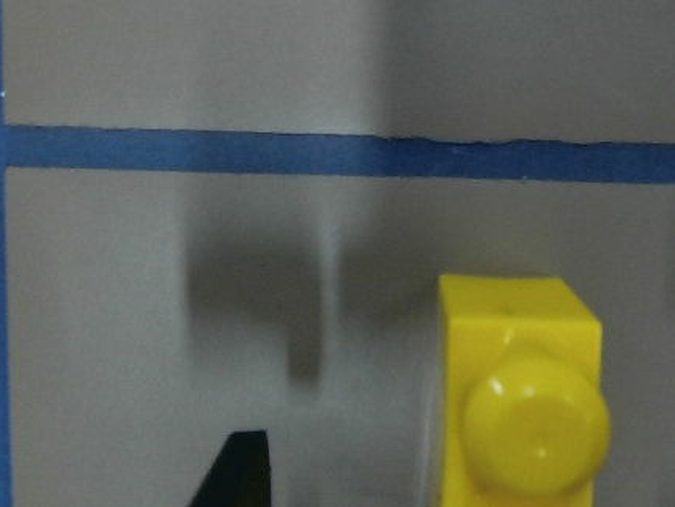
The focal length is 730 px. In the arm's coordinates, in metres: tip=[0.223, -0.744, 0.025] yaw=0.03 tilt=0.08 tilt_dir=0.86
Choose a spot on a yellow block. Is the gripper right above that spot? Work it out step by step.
Yellow block: pixel (524, 408)
Spot straight below the gripper: (496, 441)
Error right in the picture ≈ 0.003 m
Error up in the picture ≈ 0.017 m
Picture right, in the arm's axes = (cos(yaw), sin(yaw)) = (cos(0.03), sin(0.03)) = (1.000, 0.030)
Picture up, in the arm's axes = (-sin(yaw), cos(yaw)) = (-0.030, 1.000)
Move = error right × picture right + error up × picture up = 0.003 × (1.000, 0.030) + 0.017 × (-0.030, 1.000) = (0.002, 0.017) m
Target = tip + move = (0.223, -0.744) + (0.002, 0.017) = (0.225, -0.727) m
Distance to move = √(0.002² + 0.017²) = 0.017 m
Lined up (within 0.02 m)? 0.017 < 0.02, so yes
